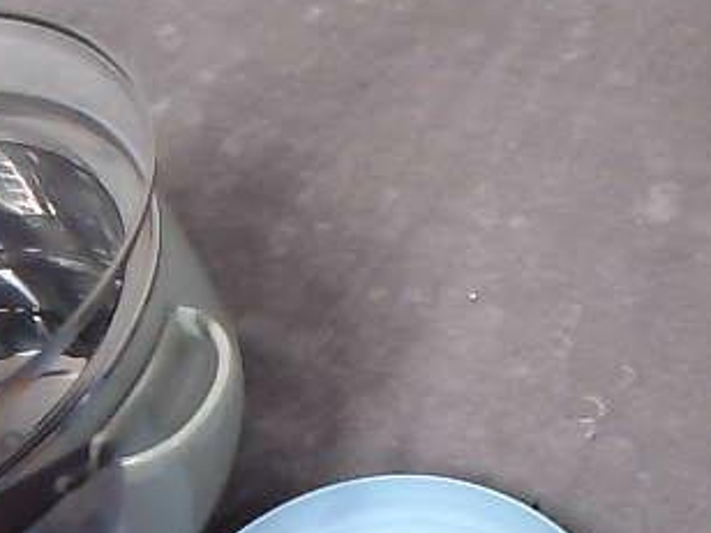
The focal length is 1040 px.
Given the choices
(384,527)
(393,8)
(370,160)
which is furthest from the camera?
(393,8)

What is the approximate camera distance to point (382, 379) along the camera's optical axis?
1.627ft

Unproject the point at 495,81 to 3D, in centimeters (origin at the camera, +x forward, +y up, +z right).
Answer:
(62.1, 11.1, 8.4)

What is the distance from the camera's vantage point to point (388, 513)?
433 millimetres

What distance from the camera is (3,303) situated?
522 mm

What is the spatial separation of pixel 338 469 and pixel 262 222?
0.545 ft

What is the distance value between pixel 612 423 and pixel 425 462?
85 mm

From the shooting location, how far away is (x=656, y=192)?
540 millimetres

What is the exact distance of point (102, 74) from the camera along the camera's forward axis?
0.414m

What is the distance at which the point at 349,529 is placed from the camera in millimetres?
434

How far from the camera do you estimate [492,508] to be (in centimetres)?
41.9

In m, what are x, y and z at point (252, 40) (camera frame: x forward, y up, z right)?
(0.692, 0.149, -0.067)

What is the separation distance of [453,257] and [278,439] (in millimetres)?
132

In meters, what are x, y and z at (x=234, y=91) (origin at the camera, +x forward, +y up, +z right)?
(0.660, 0.110, -0.076)

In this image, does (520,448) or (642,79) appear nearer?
(520,448)

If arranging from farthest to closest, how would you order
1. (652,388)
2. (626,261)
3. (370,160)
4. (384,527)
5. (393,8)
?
(393,8) → (370,160) → (626,261) → (652,388) → (384,527)

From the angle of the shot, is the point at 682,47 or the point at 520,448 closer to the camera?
the point at 520,448

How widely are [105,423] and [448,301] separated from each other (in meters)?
0.211

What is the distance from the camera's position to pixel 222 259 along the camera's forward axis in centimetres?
56.6

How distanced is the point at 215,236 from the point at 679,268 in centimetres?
24.9

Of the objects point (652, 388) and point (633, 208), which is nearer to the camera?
point (652, 388)

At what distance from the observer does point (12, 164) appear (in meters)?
0.475

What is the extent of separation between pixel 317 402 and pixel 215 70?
27.5cm
